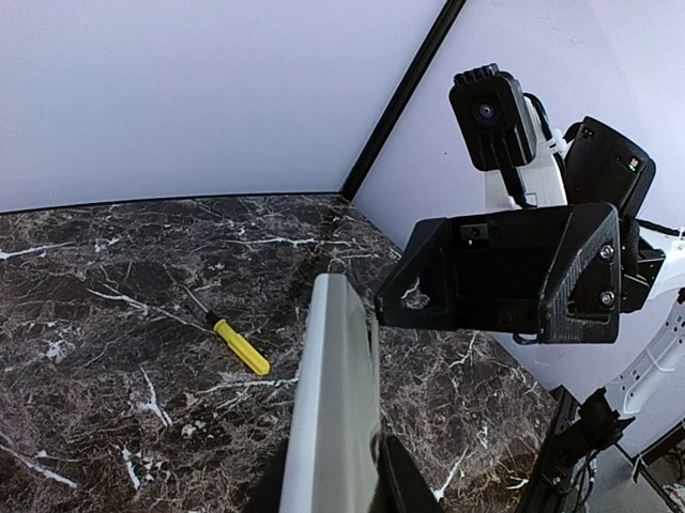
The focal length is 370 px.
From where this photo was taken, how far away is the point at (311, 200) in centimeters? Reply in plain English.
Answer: The camera is 82.1 cm from the point at (311, 200).
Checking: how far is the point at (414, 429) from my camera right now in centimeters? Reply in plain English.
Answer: About 43.1 cm.
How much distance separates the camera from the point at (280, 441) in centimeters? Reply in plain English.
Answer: I'd say 34.3 cm.
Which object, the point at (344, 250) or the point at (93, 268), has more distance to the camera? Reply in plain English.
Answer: The point at (344, 250).
